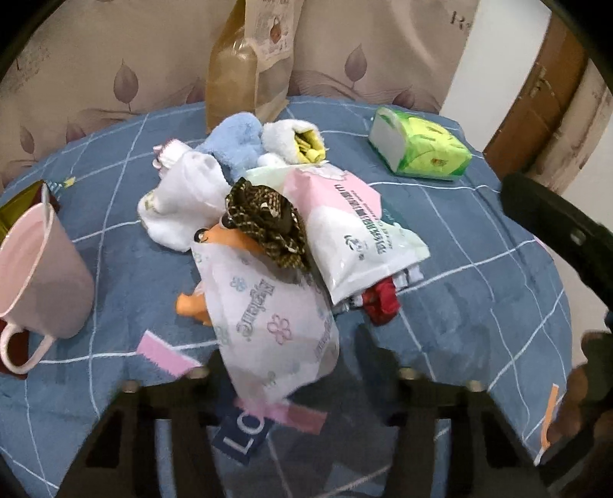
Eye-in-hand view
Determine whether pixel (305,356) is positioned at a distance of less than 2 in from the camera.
No.
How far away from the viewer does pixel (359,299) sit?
Approximately 6.5 in.
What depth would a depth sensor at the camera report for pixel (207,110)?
Approximately 9.5 in.
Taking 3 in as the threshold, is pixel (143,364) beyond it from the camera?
Yes.
